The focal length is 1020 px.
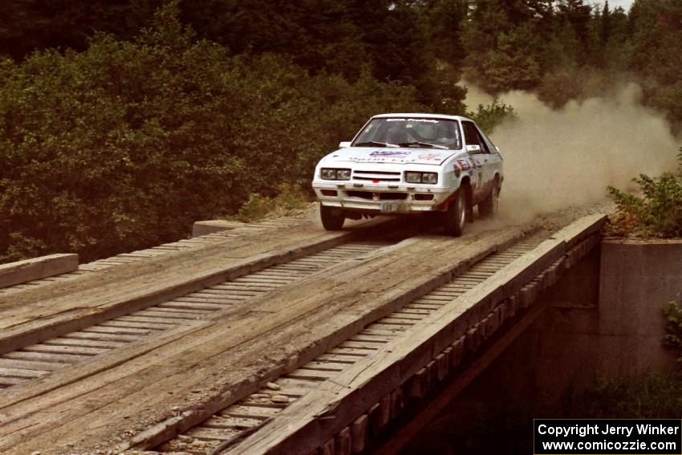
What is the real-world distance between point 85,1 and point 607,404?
1100 inches

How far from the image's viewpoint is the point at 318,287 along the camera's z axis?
928cm

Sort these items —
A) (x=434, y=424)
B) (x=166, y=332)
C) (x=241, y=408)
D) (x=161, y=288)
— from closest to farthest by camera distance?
1. (x=241, y=408)
2. (x=166, y=332)
3. (x=161, y=288)
4. (x=434, y=424)

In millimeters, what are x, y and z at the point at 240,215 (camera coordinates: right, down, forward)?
(-1656, -198, 16766)

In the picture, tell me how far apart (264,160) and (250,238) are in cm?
1498

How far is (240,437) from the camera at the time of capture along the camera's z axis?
191 inches

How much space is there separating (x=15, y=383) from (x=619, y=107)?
144 ft

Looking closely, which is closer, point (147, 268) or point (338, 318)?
point (338, 318)

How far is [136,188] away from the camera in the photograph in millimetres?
25734

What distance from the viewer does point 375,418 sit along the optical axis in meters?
6.04

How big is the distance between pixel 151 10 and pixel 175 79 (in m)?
8.02

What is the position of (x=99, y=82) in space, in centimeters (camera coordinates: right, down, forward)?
(-646, -389, 2730)

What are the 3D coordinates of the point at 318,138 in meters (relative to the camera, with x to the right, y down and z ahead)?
(-0.64, -2.48, 28.34)

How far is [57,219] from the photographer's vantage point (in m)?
25.0

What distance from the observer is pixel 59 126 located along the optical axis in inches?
984

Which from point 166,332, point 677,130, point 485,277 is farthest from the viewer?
point 677,130

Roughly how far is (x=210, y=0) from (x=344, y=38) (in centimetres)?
977

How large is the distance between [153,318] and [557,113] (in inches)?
1642

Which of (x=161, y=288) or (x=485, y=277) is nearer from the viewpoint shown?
(x=161, y=288)

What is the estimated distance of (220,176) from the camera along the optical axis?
88.8 ft

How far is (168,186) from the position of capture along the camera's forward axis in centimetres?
2655

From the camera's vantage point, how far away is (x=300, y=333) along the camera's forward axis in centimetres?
722

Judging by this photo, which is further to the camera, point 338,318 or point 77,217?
point 77,217
